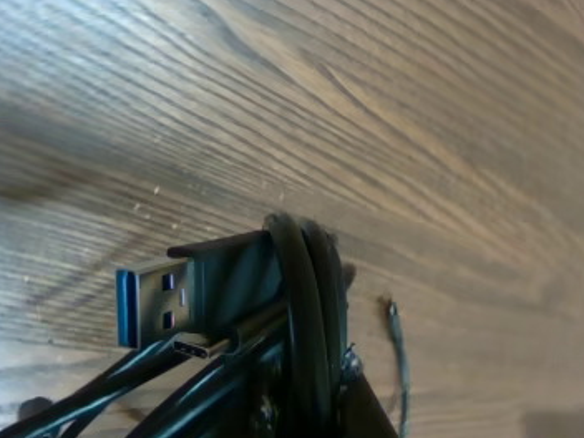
The distance between the lens and the point at (496, 17) is 31 cm.
Depth-wise, of the point at (2, 382) and the point at (380, 141), the nearer is the point at (2, 382).
The range from the camera to the point at (370, 262) is 32 cm.
The distance from the camera to the point at (435, 10) is 28 cm.
Between the point at (349, 394) and the point at (116, 218), the nearer to the camera turns out to be the point at (349, 394).
A straight line from the point at (435, 10) to the point at (370, 262) would be 15 cm long.
